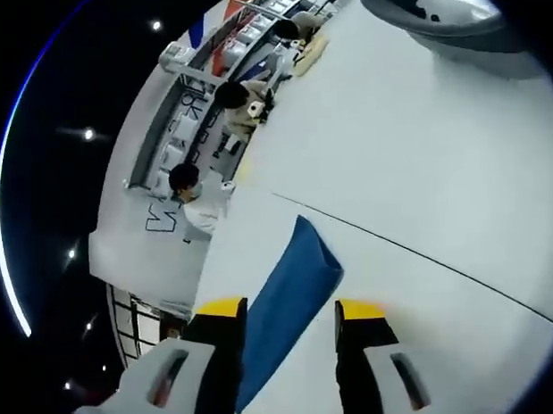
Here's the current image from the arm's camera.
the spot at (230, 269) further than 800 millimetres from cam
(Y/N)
N
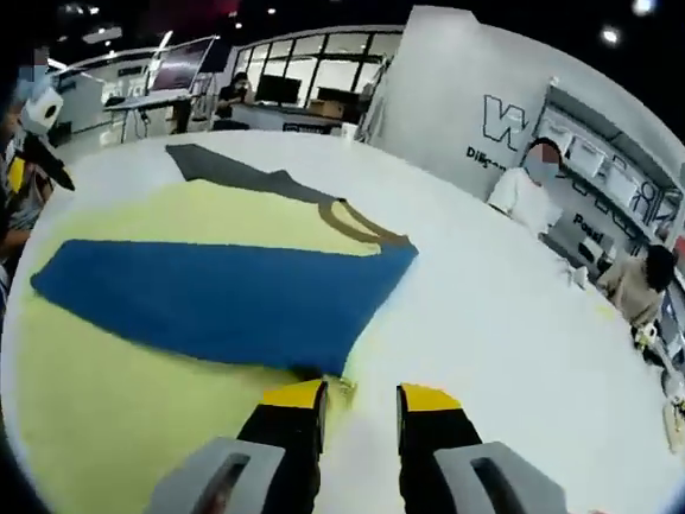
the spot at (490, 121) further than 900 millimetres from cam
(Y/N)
Y
